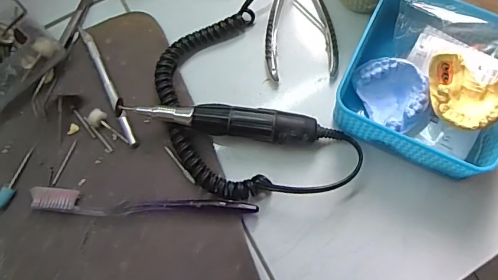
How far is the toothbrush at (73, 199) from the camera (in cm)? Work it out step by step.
Edge pixels: (30, 195), (255, 212)
Real size parallel to the image plane ≈ 18.9 cm
Size in the image = √((255 - 30)² + (212 - 195)²) = 226 px
Focal length ≈ 410 px
Distance = focal length · real size / size in the image = 410 · 18.9 / 226 = 34.3 cm
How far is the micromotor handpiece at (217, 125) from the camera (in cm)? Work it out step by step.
Edge pixels: (121, 109), (338, 138)
Real size parallel to the image plane ≈ 19.3 cm
Size in the image = √((338 - 121)² + (138 - 109)²) = 219 px
Distance = focal length · real size / size in the image = 410 · 19.3 / 219 = 36.1 cm
